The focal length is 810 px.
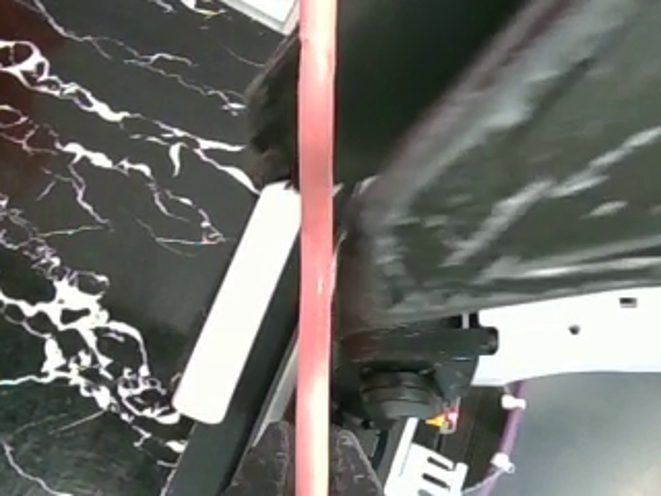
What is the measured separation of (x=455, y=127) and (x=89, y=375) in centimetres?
41.2

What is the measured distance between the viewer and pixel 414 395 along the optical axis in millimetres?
364

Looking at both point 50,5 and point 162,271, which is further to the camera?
point 50,5

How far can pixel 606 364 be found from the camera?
0.361 m

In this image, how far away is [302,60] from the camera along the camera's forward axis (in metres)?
0.096

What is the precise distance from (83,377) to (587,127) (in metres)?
0.417

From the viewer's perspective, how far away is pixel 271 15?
0.594 meters

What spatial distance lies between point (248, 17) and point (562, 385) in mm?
331

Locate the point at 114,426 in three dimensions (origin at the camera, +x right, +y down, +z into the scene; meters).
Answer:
(-0.120, 0.100, 0.440)

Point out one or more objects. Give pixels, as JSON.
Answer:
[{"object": "pink hanger", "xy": [325, 145]}]

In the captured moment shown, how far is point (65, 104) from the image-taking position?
51.0cm

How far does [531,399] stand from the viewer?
0.521 m

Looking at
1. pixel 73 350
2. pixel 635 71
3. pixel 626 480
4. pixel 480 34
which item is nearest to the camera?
pixel 635 71

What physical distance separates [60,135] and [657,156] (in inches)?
18.60

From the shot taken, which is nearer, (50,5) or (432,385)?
(432,385)

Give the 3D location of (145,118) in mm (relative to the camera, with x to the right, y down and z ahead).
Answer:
(-117, -81, 523)

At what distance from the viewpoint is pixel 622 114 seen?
71mm

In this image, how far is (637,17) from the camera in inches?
2.66
